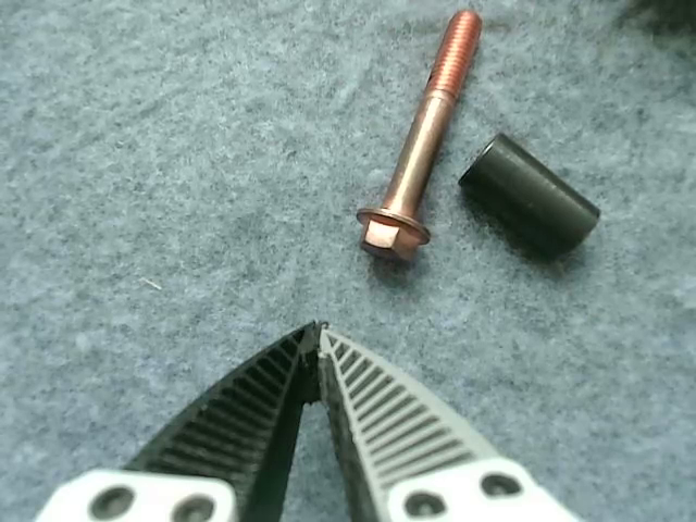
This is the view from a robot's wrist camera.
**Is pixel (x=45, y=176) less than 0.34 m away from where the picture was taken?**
yep

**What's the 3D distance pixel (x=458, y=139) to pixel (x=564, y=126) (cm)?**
~3.1 cm

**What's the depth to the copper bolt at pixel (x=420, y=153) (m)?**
The copper bolt at pixel (x=420, y=153) sits about 0.134 m away.

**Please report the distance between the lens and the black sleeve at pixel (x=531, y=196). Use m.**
0.127 m, roughly.

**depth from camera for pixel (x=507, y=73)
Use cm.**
It's about 14.6 cm away.

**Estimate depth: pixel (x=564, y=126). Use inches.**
5.7 in, roughly.

